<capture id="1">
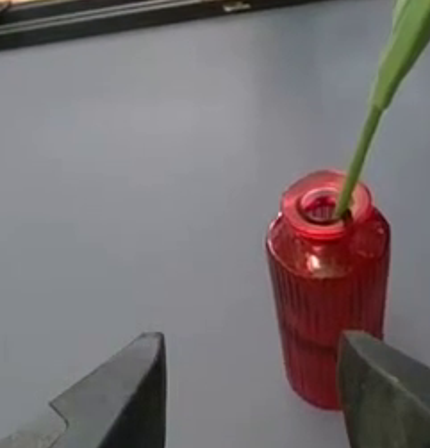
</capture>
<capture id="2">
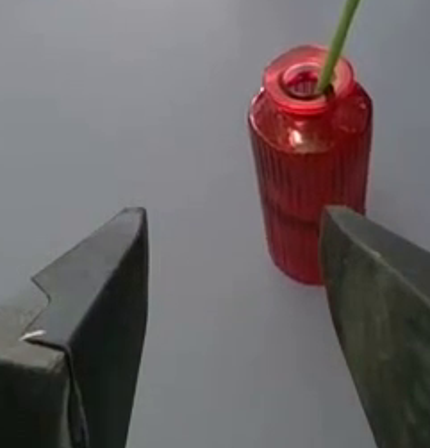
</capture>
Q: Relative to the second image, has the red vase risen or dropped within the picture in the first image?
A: dropped
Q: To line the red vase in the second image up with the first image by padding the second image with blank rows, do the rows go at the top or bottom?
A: top
